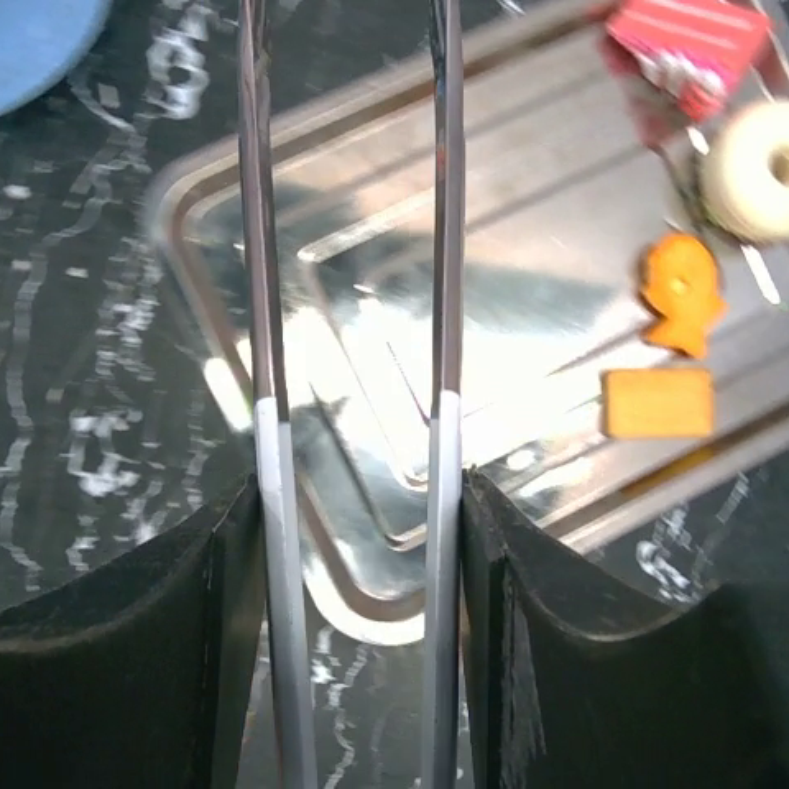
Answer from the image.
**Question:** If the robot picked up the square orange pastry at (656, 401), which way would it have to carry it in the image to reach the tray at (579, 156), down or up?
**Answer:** up

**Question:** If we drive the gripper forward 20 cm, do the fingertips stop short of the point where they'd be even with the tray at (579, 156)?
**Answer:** yep

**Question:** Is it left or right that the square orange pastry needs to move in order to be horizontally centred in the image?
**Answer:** left

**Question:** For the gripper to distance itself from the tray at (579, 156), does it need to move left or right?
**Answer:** left

